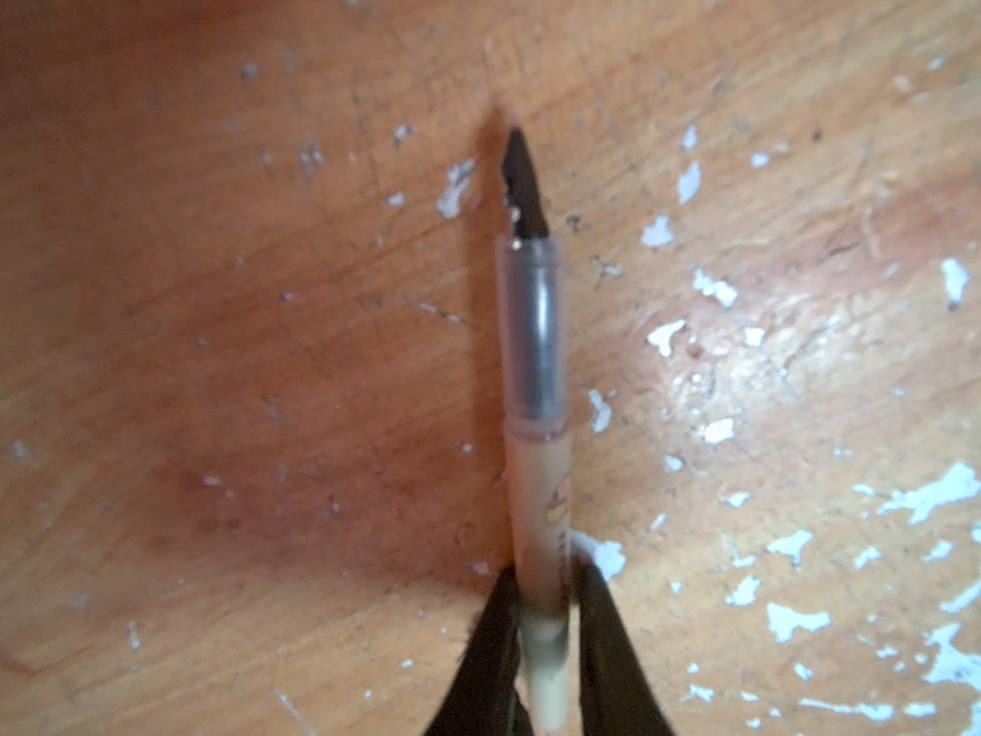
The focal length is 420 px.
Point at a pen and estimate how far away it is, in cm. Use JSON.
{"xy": [548, 538], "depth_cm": 8.0}
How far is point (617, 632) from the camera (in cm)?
7.4
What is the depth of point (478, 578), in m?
0.095
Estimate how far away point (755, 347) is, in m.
0.076
